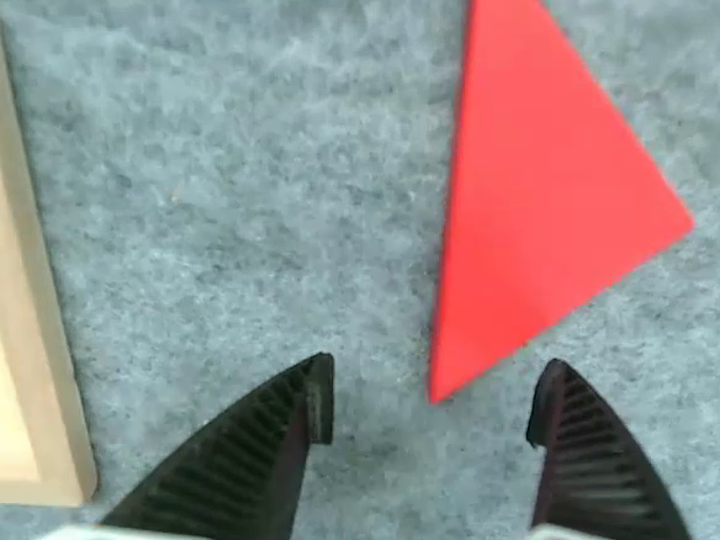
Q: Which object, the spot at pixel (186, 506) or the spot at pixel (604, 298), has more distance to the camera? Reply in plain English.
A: Comparing the spot at pixel (186, 506) with the spot at pixel (604, 298), the object at greater depth is the spot at pixel (604, 298).
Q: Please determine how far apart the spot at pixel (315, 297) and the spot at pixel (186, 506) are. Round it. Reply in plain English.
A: Between the spot at pixel (315, 297) and the spot at pixel (186, 506), the distance is 6 cm.
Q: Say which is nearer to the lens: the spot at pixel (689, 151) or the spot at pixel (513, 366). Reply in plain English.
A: Depth-wise, of the spot at pixel (689, 151) and the spot at pixel (513, 366), the nearer is the spot at pixel (689, 151).
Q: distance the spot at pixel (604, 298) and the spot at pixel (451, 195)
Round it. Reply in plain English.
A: A straight line from the spot at pixel (604, 298) to the spot at pixel (451, 195) would be 4 cm long.
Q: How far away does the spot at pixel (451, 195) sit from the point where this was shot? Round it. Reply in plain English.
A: The spot at pixel (451, 195) appears at a camera distance of 11 cm.
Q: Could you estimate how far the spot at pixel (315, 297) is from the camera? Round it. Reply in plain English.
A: The camera depth at the spot at pixel (315, 297) is 13 cm.
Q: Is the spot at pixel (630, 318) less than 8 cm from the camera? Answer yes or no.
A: No.
